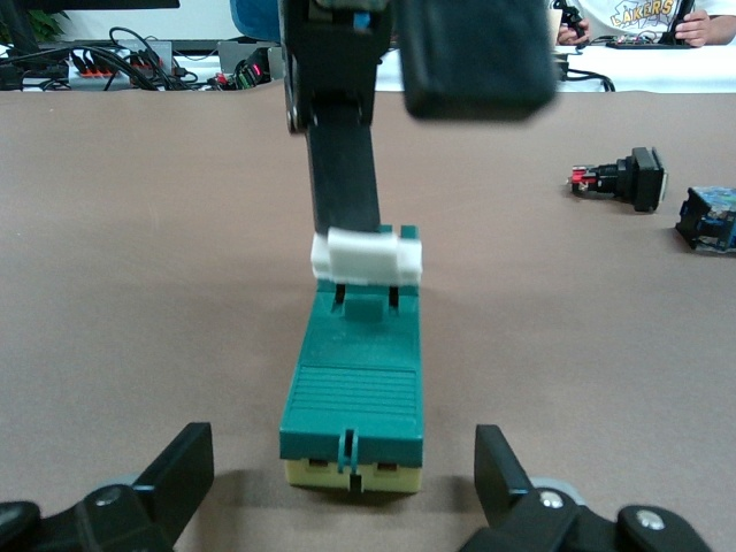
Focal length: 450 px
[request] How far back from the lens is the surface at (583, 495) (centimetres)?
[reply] 14.4
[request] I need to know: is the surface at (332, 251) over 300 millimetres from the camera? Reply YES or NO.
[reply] NO
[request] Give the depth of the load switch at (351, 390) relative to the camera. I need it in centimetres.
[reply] 14.3
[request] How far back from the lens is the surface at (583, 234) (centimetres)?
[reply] 29.5
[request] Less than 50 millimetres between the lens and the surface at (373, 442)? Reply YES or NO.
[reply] NO
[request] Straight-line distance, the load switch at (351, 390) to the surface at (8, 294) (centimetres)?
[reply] 21.1
